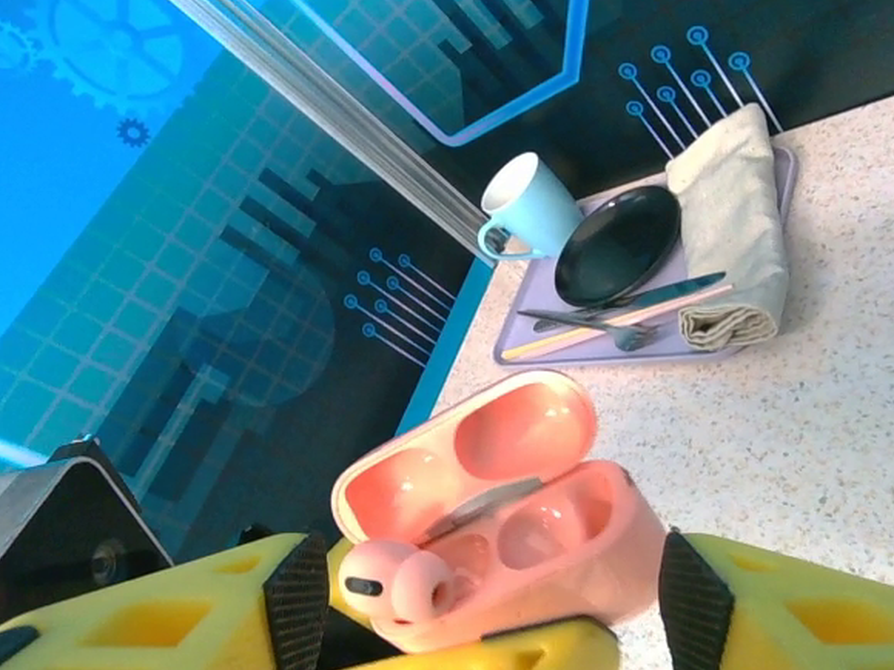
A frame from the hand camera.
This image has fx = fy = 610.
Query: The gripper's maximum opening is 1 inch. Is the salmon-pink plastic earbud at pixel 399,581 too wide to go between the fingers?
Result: no
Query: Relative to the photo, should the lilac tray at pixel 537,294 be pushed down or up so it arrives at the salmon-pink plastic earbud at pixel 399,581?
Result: down
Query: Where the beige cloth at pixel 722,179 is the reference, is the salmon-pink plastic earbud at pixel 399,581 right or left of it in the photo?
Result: left
